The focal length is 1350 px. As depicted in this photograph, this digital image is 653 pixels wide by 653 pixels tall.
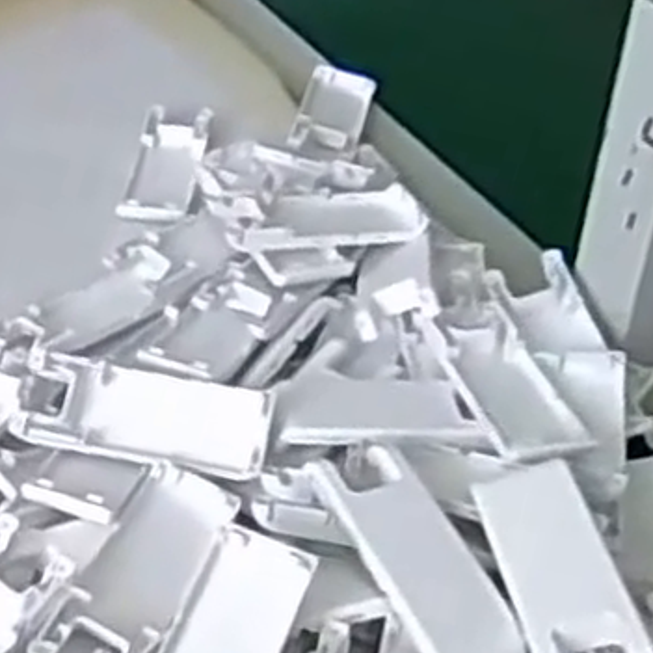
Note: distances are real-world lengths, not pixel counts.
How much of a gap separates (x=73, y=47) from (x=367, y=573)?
0.493 m

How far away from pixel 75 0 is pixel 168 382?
0.445 meters

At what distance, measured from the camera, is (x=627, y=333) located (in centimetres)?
62.8

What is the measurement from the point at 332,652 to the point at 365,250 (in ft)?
0.776

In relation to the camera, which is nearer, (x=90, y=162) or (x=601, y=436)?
(x=601, y=436)

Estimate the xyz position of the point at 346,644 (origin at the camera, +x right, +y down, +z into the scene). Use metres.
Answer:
(0.007, 0.112, 0.482)

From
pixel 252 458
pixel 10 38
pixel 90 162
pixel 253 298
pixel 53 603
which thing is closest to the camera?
pixel 53 603

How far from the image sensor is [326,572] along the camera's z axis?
502 millimetres

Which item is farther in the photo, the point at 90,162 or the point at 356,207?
the point at 90,162

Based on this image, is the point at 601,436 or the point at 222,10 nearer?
the point at 601,436

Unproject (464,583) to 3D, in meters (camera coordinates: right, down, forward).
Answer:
(0.050, 0.094, 0.502)

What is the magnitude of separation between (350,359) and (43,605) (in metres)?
0.197

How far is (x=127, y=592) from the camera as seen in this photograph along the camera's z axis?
1.654 ft

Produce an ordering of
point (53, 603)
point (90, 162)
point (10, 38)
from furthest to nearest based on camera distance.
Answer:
point (10, 38), point (90, 162), point (53, 603)

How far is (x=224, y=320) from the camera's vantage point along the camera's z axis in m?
0.615

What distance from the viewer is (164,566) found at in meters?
0.513

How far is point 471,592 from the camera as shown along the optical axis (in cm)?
50.0

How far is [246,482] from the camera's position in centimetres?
54.4

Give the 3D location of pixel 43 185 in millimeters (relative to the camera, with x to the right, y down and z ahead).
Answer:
(-155, -77, 729)

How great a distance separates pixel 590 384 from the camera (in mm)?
593

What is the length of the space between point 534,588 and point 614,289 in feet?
0.600

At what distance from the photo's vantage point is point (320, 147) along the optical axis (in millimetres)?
755

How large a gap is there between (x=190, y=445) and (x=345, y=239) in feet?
0.511
